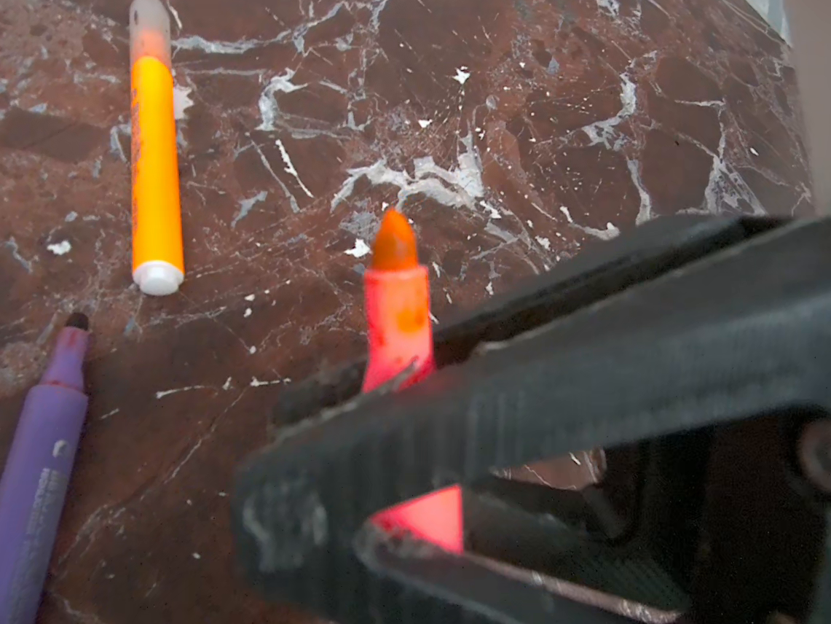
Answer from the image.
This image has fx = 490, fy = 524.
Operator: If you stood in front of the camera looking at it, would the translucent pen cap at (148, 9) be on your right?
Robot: yes
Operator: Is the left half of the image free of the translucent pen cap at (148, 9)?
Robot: no
